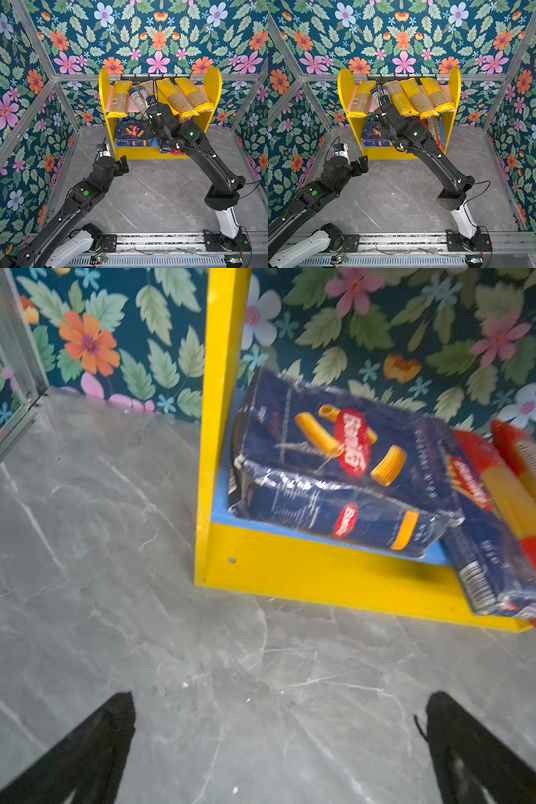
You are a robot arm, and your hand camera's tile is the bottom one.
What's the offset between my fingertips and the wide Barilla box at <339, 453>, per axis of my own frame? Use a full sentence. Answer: To land the fingertips on the wide Barilla box at <339, 453>, translate the gripper 2 in to the right, 1 in up and 8 in forward.
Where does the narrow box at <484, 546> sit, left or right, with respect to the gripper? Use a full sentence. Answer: The narrow box at <484, 546> lies to the gripper's right.
